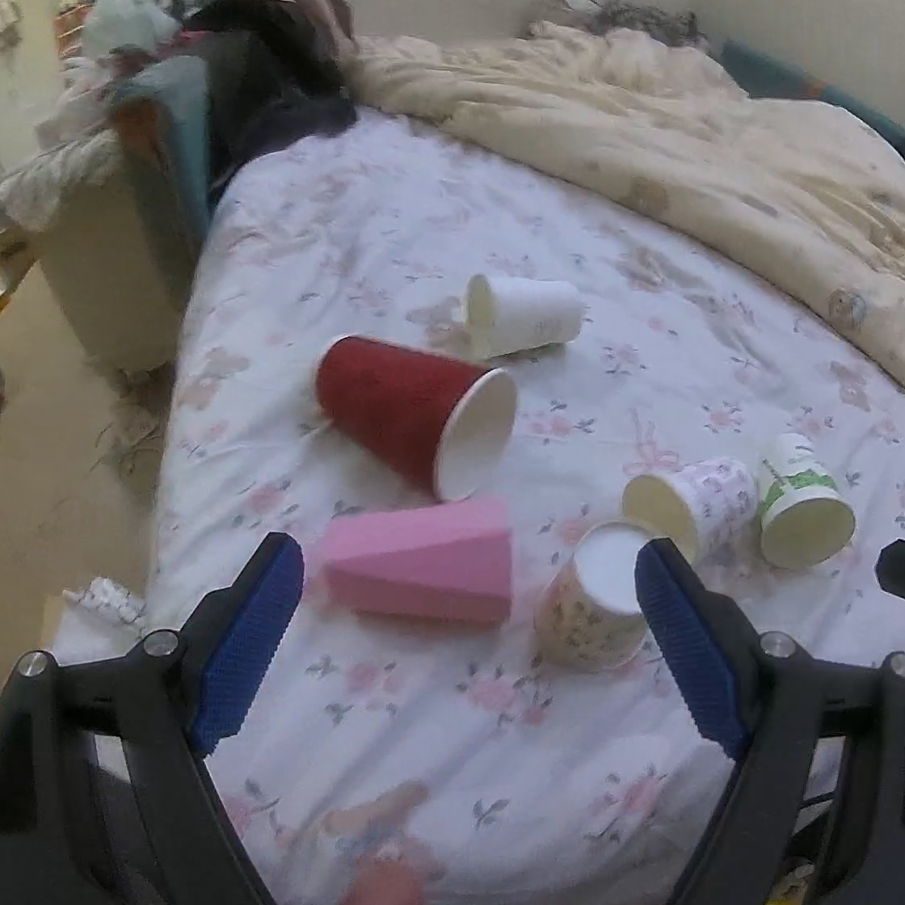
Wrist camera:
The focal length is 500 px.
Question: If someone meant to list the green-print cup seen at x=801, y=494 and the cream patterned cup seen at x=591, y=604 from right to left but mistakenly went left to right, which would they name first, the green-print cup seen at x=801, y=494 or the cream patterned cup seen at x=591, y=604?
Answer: the cream patterned cup

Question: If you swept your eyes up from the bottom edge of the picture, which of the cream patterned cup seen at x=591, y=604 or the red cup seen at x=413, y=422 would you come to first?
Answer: the cream patterned cup

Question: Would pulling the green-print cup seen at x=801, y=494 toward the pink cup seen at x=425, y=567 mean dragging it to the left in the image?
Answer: yes

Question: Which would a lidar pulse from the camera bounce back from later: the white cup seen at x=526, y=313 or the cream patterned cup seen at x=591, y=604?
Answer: the white cup

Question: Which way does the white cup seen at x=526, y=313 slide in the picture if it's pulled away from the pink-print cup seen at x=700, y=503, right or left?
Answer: left

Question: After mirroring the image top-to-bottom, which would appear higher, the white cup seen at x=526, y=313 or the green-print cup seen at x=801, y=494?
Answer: the green-print cup

